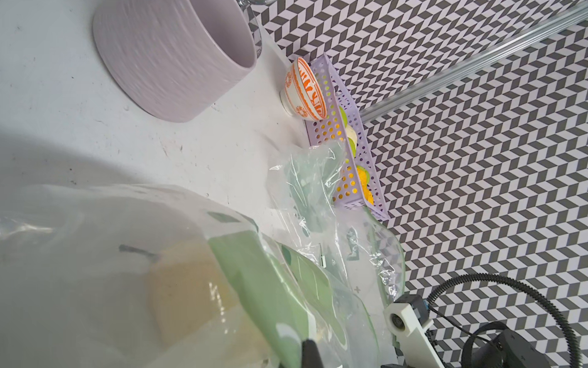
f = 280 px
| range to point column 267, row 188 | 38.5 cm |
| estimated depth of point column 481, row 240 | 73.9 cm |
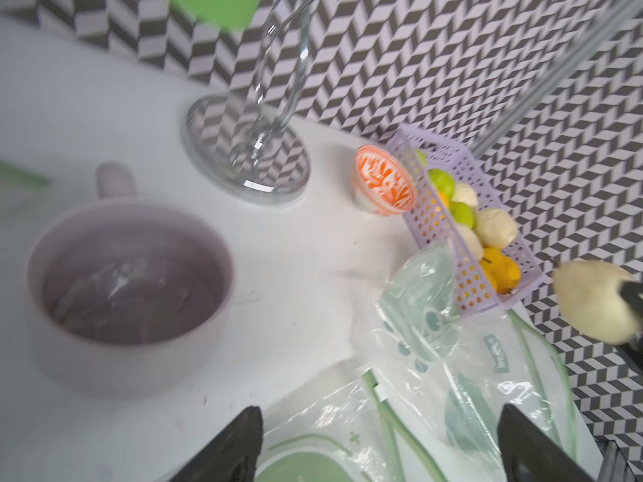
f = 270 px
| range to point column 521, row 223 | 62.3 cm |
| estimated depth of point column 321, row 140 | 46.7 cm |
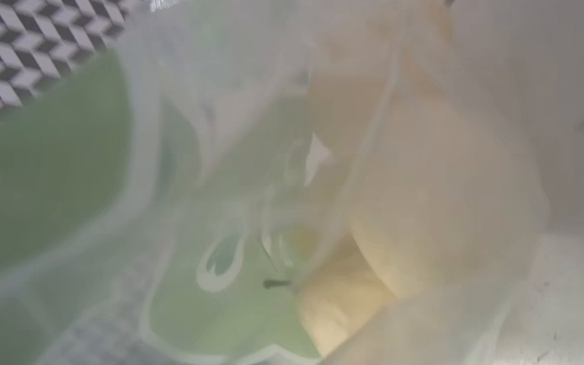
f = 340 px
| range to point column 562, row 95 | 14.3 cm |
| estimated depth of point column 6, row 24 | 51.9 cm |
